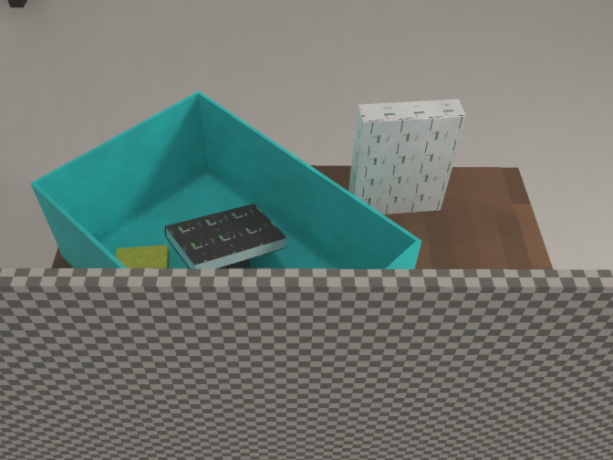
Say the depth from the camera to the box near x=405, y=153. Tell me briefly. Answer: Somewhere near 1.28m.
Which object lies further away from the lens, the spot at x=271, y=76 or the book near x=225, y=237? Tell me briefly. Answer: The spot at x=271, y=76.
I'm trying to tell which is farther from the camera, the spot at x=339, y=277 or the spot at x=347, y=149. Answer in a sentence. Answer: The spot at x=347, y=149, it's more distant.
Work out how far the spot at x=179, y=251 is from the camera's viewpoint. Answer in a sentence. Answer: I'd say 1.19m.
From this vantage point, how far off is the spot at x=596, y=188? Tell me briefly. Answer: Roughly 2.39m from the viewpoint.
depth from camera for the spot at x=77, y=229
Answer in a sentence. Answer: The camera is 1.08m from the spot at x=77, y=229.
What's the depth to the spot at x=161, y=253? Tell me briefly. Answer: Depth: 1.29m.
